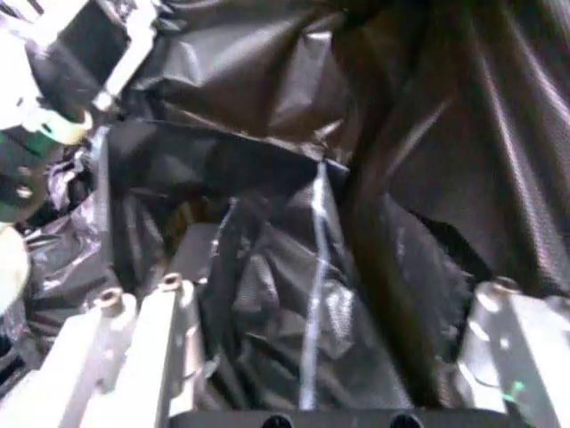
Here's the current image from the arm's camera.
the spot at pixel <72, 53> camera range ... 147mm
viewer distance to the spot at pixel <21, 209> ... 185mm
Euclidean the spot at pixel <72, 53>–the spot at pixel <41, 52> ... 14mm
the spot at pixel <41, 52> z-depth ... 145mm
the spot at pixel <24, 189> camera distance ... 178mm
the spot at pixel <59, 193> distance to camera ... 899mm
the spot at pixel <59, 193> → the spot at pixel <24, 189> length ... 897mm
